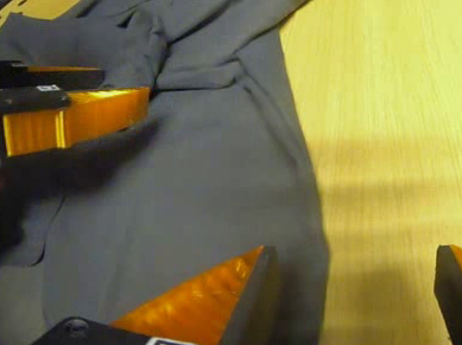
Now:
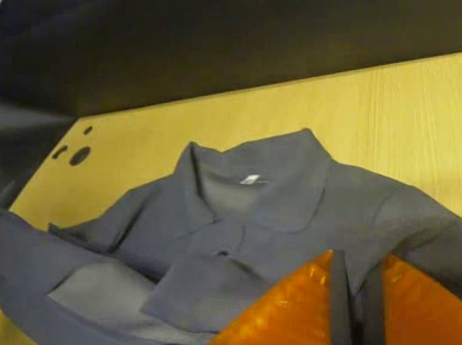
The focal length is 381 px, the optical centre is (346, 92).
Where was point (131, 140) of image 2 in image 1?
[66, 0]
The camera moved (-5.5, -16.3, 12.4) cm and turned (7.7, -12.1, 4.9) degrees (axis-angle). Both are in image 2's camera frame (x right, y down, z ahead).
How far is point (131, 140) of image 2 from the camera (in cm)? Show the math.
Same point in image 1: (66, 0)
Lens distortion: too large to triangulate
Depth ≈ 55.2 cm
